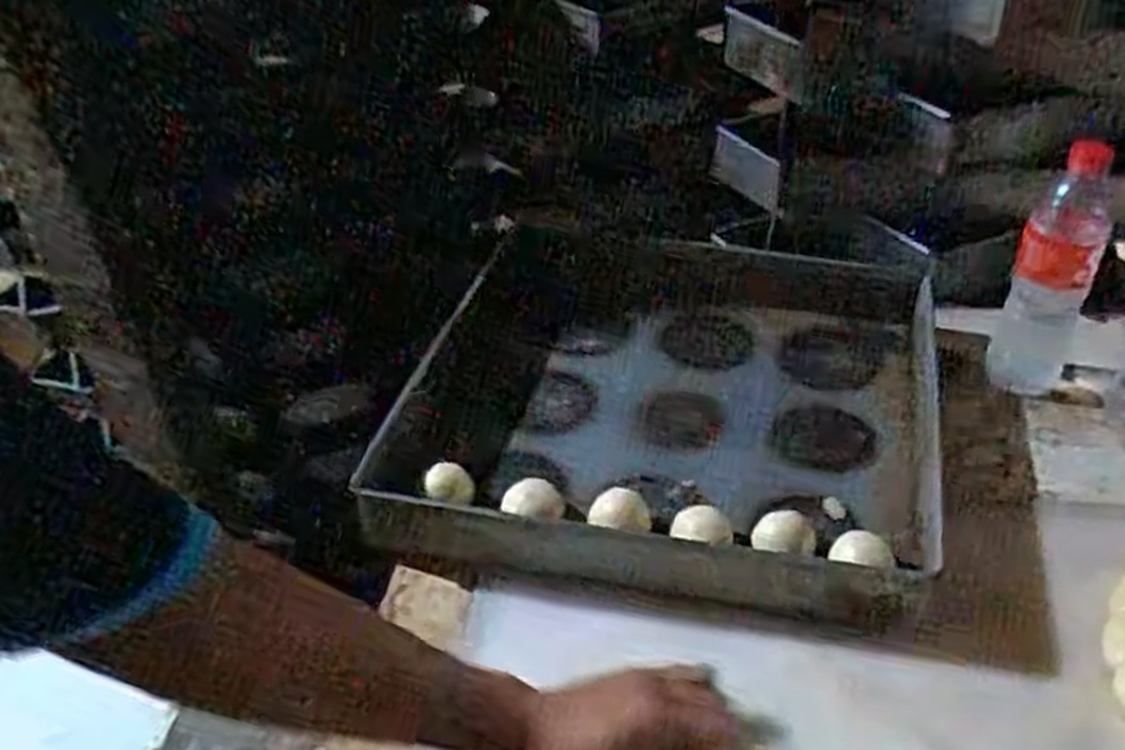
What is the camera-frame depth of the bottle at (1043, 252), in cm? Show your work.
Opposite edges: (1098, 140), (1011, 391)
Actual size across the view: about 23.1 cm
Apparent size = sqrt((1098 - 1011)^2 + (391 - 140)^2) = 266 px
Focal length: about 950 px
Depth = focal length * actual size / apparent size = 950 * 23.1 / 266 = 82.5 cm
